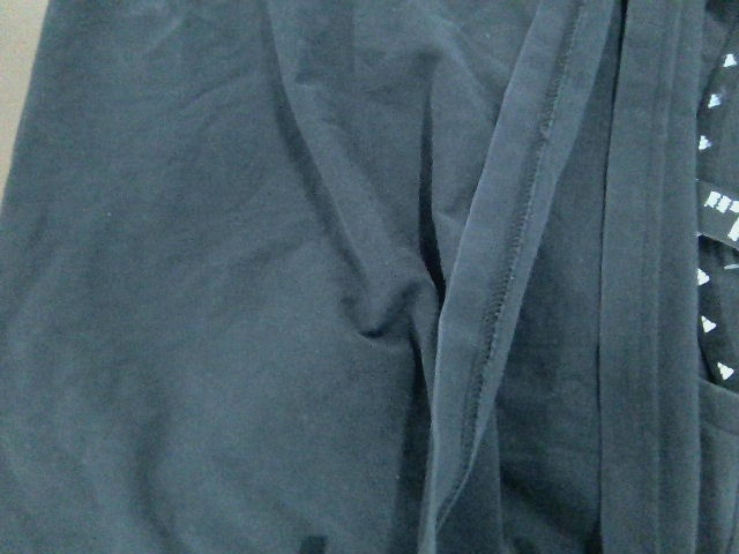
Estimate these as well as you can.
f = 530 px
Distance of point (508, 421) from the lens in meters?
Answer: 0.207
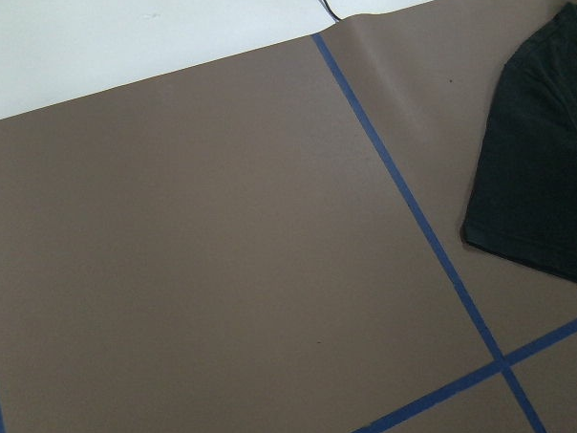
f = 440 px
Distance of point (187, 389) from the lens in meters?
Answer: 0.364
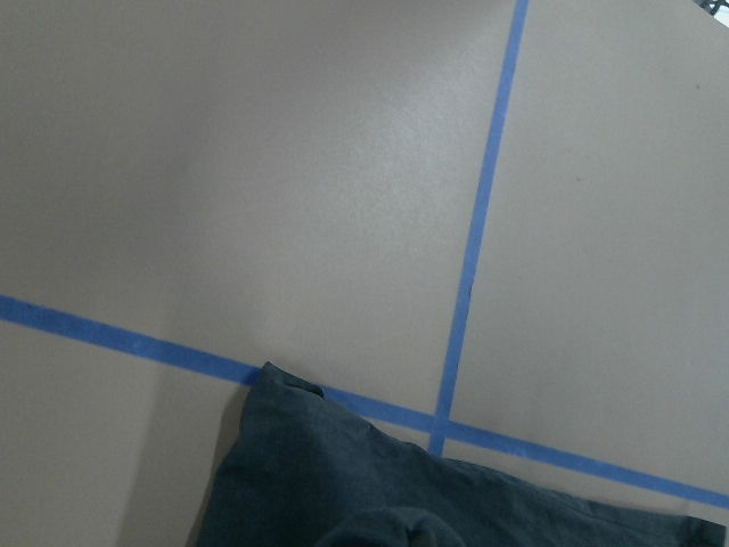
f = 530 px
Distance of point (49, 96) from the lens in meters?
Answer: 0.243
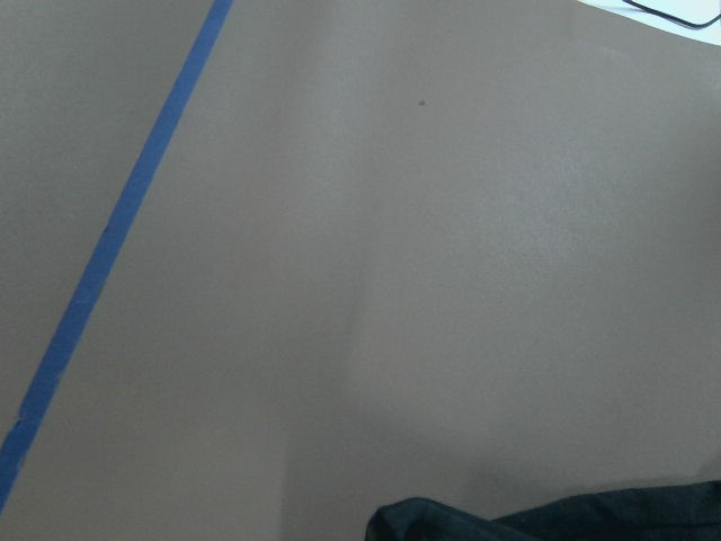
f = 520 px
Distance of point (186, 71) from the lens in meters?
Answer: 0.272
